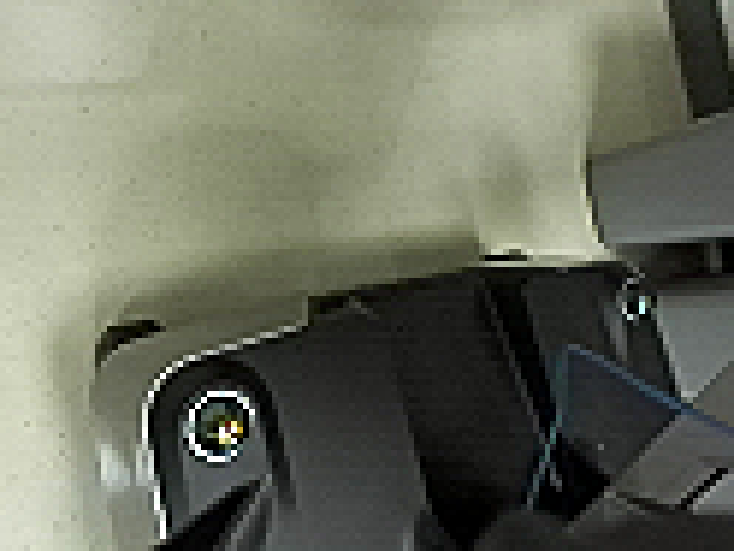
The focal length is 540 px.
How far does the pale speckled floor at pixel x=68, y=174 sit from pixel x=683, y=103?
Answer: 57.6 inches.
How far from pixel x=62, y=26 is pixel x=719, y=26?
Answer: 55.2 inches.
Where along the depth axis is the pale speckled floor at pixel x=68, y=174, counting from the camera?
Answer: 24.6 inches.
